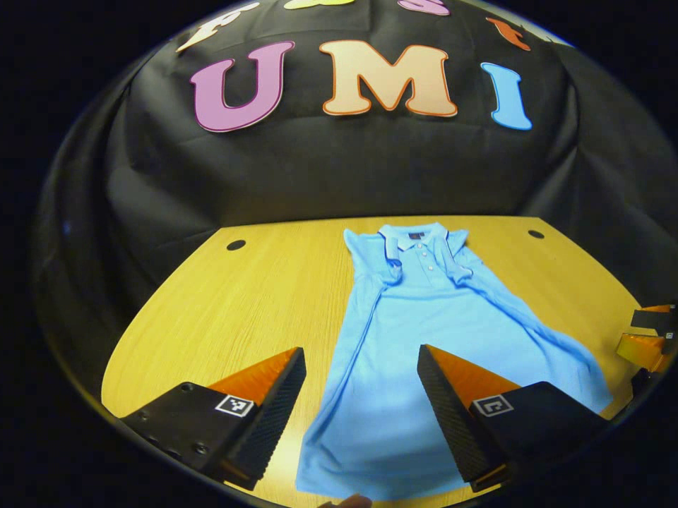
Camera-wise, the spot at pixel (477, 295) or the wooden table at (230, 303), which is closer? the spot at pixel (477, 295)
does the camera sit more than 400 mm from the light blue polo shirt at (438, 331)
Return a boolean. false
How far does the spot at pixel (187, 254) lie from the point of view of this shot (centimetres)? 64.1 cm
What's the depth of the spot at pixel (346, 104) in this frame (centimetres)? 41.7 cm
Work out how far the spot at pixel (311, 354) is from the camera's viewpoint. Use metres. 0.248 m
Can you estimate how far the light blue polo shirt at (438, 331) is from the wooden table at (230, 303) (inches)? 12.8 in
